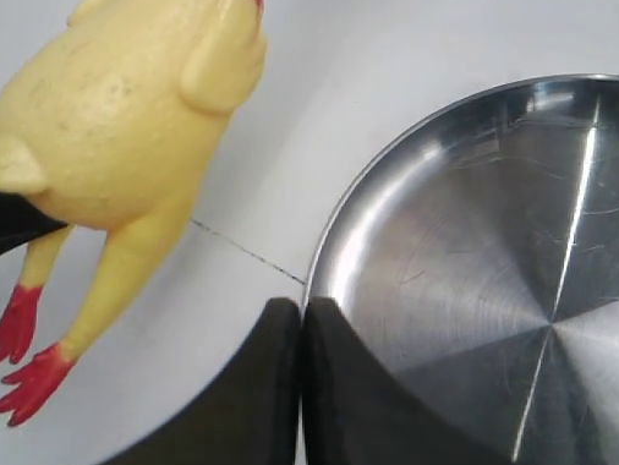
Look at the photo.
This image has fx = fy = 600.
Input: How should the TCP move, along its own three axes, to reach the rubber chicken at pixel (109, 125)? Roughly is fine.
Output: The fingertips will meet the rubber chicken at pixel (109, 125) after a gripper-frame move of 6 cm left, 3 cm up and 10 cm forward.
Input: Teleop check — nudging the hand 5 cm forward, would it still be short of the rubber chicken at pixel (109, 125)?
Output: Yes
